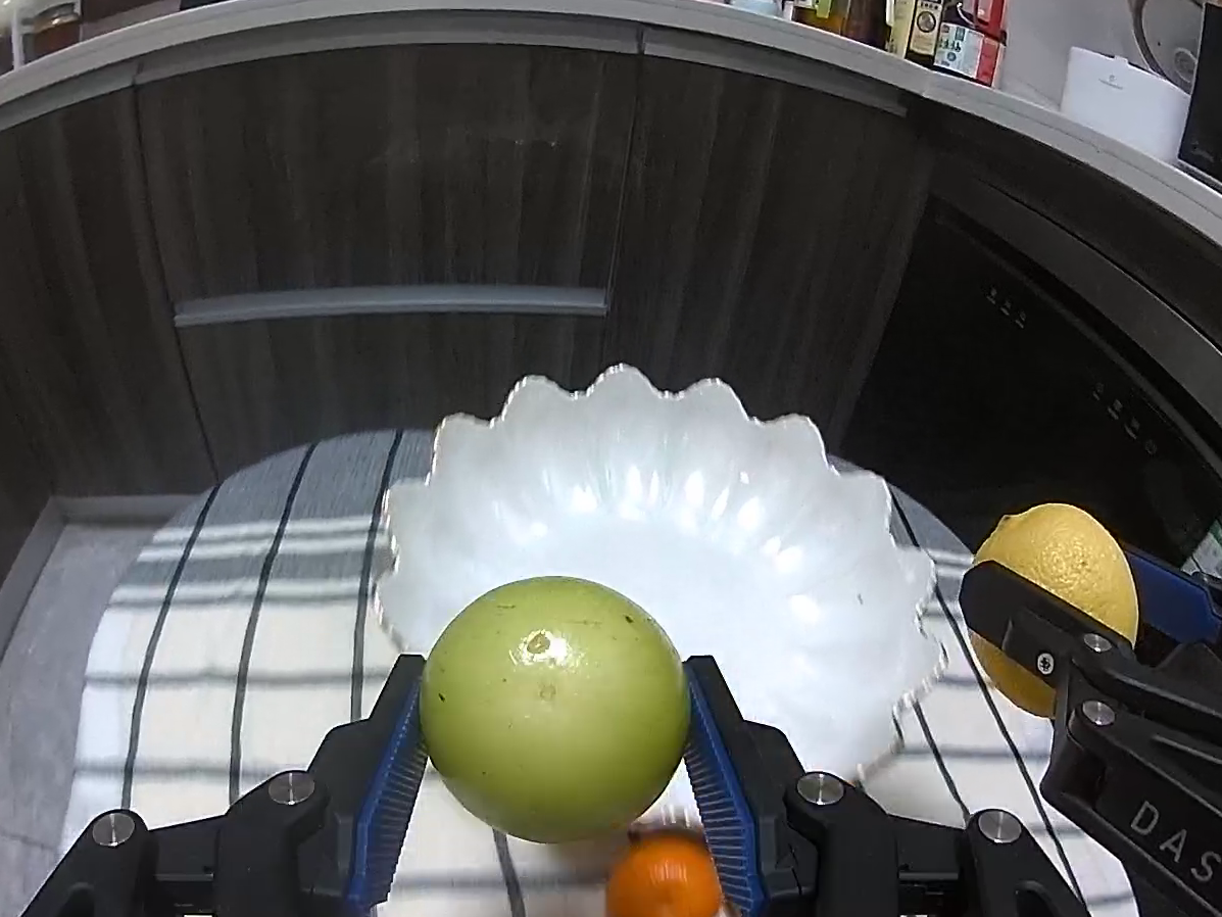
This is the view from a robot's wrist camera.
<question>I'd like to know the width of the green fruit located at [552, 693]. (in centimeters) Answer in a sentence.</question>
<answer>The width of the green fruit located at [552, 693] is 4.2 cm.</answer>
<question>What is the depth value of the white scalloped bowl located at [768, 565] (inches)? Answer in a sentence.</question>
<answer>In camera coordinates, the white scalloped bowl located at [768, 565] has a depth of 14.5 in.</answer>
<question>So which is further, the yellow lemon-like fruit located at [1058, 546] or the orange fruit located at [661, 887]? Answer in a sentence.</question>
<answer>Between the orange fruit located at [661, 887] and the yellow lemon-like fruit located at [1058, 546], the one that lies farther from the camera is the orange fruit.</answer>
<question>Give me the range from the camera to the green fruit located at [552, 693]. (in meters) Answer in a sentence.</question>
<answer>From the lens, the green fruit located at [552, 693] is about 0.087 m away.</answer>
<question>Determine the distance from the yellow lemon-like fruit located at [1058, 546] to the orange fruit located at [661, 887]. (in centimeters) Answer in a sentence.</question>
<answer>distance from the yellow lemon-like fruit located at [1058, 546] to the orange fruit located at [661, 887] is roughly 18.1 cm</answer>
